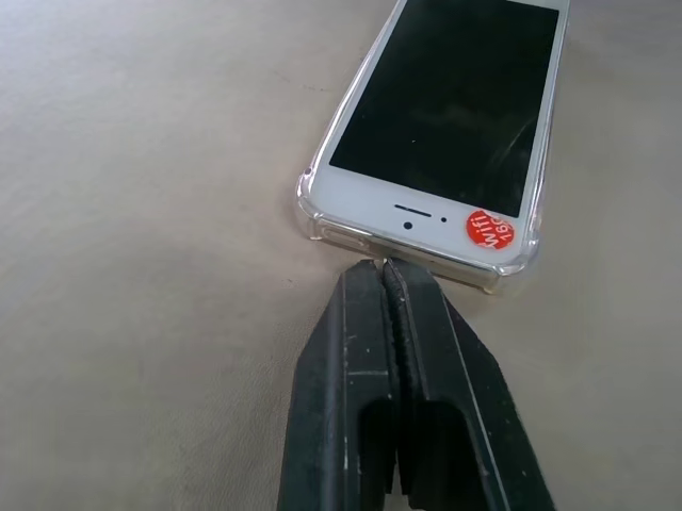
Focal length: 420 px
What's the depth of the surface at column 416, row 364 in this frame? Use centimetres. Round it. Answer: 6
Please compare the surface at column 257, row 392 and the surface at column 422, row 129 and say which is nearer to the camera. Answer: surface at column 257, row 392
How much distance separates the camera from the surface at column 68, row 127? Use centimetres. Round it. Answer: 13
How far is the surface at column 117, row 80 from me, looking through this camera? Use centimetres. Round it. Answer: 14
Tell me the distance between the surface at column 117, row 80 and the surface at column 416, row 364. Use centimetres. Round it. Answer: 14
distance from the surface at column 422, row 129 to the surface at column 257, row 392? Use centimetres. Round it. Answer: 8
What's the depth of the surface at column 471, row 29 in this frame? Use centimetres. Round it. Answer: 14
